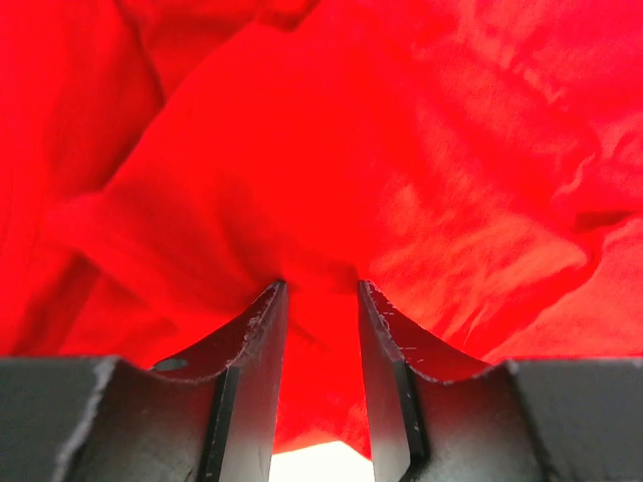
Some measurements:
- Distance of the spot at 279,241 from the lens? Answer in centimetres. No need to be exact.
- I'd estimate 14 centimetres.
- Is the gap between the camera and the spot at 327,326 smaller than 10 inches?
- Yes.
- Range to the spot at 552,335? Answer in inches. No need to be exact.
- Maybe 8 inches.
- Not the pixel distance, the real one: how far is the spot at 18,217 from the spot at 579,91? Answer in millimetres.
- Around 218 millimetres.
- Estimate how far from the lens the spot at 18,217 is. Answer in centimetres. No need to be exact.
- Its depth is about 12 centimetres.
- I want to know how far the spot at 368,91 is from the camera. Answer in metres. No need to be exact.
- 0.13 metres from the camera.
